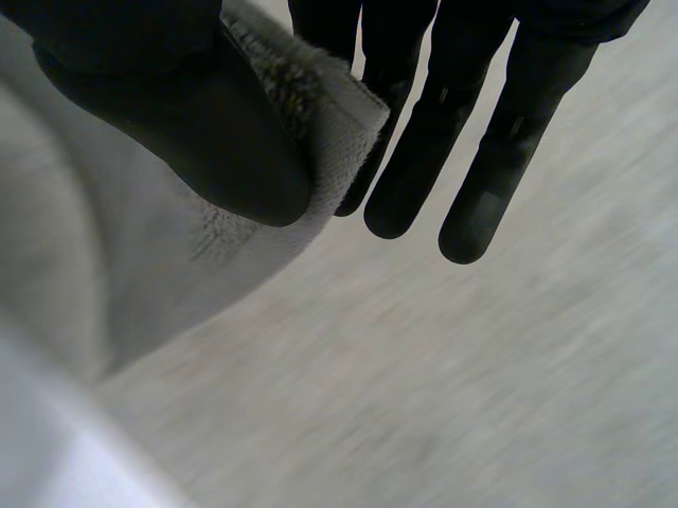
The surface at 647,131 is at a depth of 57.5 cm.
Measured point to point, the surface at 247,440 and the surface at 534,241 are 45.5 cm apart.
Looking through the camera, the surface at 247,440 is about 52.1 cm away.
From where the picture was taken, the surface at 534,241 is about 55.8 cm away.
